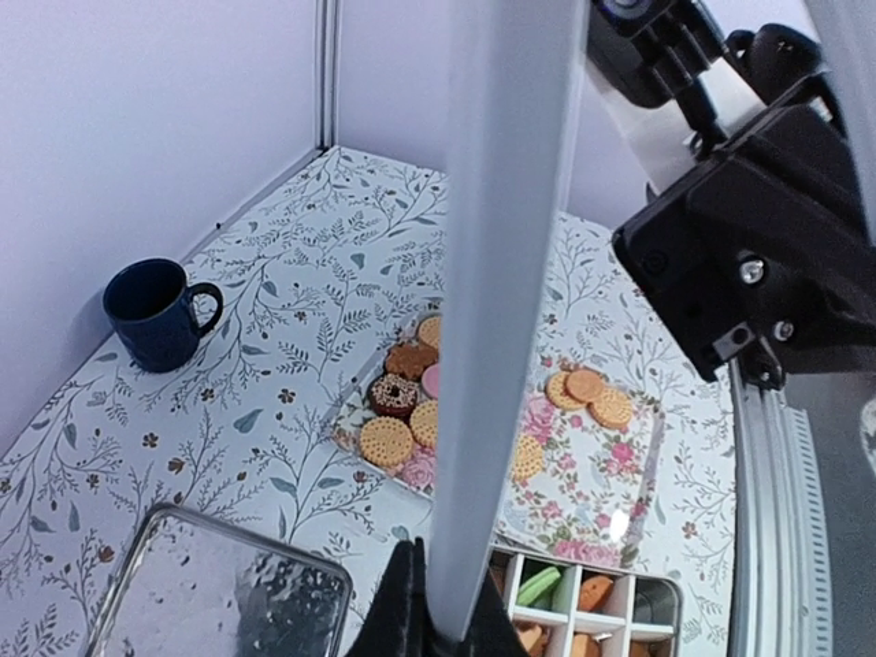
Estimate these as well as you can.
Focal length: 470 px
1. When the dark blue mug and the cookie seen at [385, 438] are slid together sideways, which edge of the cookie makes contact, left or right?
left
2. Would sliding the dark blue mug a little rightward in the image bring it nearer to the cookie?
yes
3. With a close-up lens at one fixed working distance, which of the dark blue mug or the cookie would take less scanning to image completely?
the cookie
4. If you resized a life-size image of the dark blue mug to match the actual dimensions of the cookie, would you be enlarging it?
no
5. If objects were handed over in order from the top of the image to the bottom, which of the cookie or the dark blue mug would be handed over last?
the cookie
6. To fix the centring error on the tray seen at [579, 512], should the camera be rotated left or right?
right
